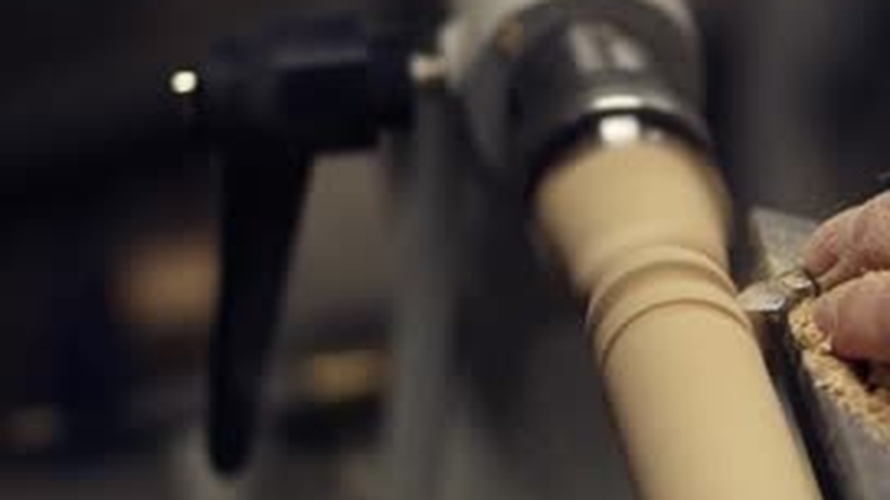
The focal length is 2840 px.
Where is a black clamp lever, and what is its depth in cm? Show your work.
Position in the image: (269, 181)
Endpoints: (214, 465), (315, 21)
Span in the image = sqrt((315 - 214)^2 + (465 - 21)^2) = 455 px
Physical span ≈ 9.0 cm
Depth = focal length * physical span / span in the image = 2840 * 9.0 / 455 = 56.2 cm
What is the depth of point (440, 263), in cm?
61.3
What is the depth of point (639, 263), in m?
0.482
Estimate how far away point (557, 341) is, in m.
0.590
